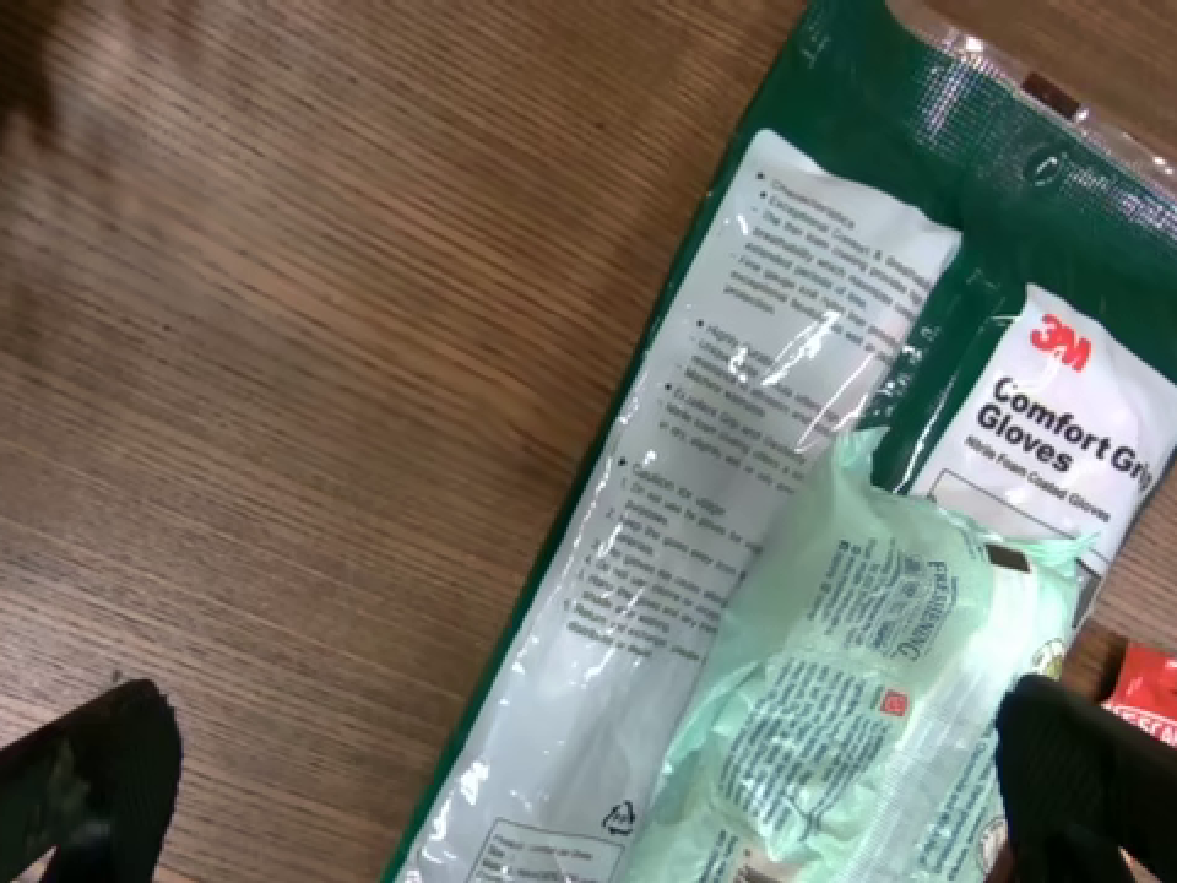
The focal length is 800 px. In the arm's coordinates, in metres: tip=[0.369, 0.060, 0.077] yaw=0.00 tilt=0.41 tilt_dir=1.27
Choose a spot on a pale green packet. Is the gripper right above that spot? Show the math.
Pale green packet: at (893, 616)
Spot straight below the gripper: (541, 566)
Offset right in the picture ≈ 0.064 m
Offset up in the picture ≈ -0.003 m
Picture right, in the arm's axes = (cos(yaw), sin(yaw)) = (cos(0.00), sin(0.00)) = (1.000, 0.000)
Picture up, in the arm's axes = (-sin(yaw), cos(yaw)) = (0.000, 1.000)
Move = offset right × picture right + offset up × picture up = 0.064 × (1.000, 0.000) + (-0.003) × (0.000, 1.000) = (0.064, -0.003) m
Goal = tip + move = (0.369, 0.060) + (0.064, -0.003) = (0.433, 0.057) m
Length of the move = √(0.064² + (-0.003)²) = 0.064 m
Lined up (within 0.02 m)? 0.064 ≥ 0.02, so no
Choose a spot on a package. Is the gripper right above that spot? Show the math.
Package: at (915, 194)
Spot straight below the gripper: (541, 566)
Offset right in the picture ≈ 0.084 m
Offset up in the picture ≈ 0.085 m
Picture right, in the arm's axes = (cos(yaw), sin(yaw)) = (cos(0.00), sin(0.00)) = (1.000, 0.000)
Picture up, in the arm's axes = (-sin(yaw), cos(yaw)) = (0.000, 1.000)
Move = offset right × picture right + offset up × picture up = 0.084 × (1.000, 0.000) + 0.085 × (0.000, 1.000) = (0.084, 0.085) m
Goal = tip + move = (0.369, 0.060) + (0.084, 0.085) = (0.453, 0.145) m
Length of the move = √(0.084² + 0.085²) = 0.120 m
Lined up (within 0.02 m)? 0.120 ≥ 0.02, so no
